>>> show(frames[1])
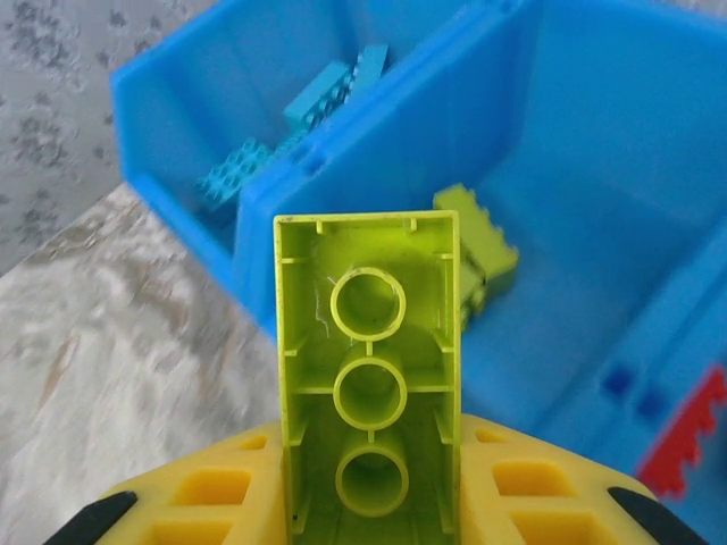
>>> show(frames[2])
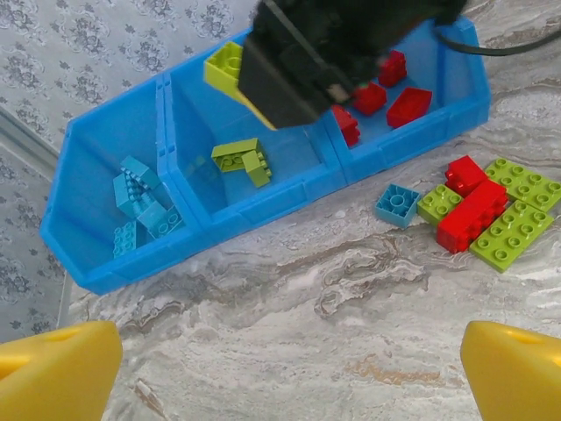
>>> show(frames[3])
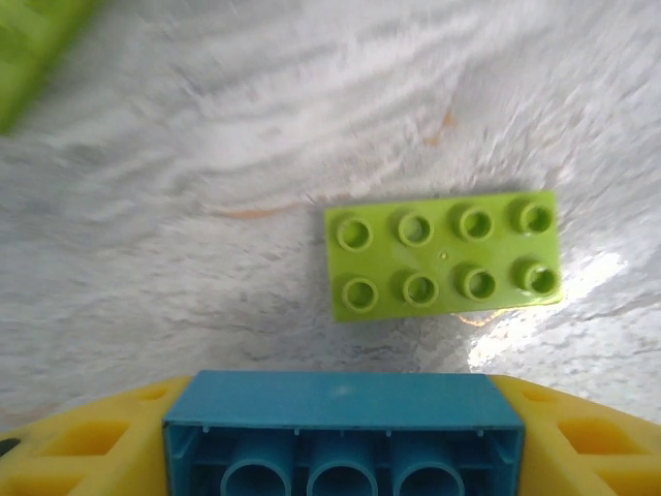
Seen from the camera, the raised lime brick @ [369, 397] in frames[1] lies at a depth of 3.4 inches.
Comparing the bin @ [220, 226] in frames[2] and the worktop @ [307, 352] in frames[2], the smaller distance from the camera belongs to the worktop.
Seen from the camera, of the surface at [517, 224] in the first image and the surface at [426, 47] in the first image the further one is the surface at [517, 224] in the first image.
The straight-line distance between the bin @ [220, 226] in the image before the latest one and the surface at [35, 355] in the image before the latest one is 11.3 inches.
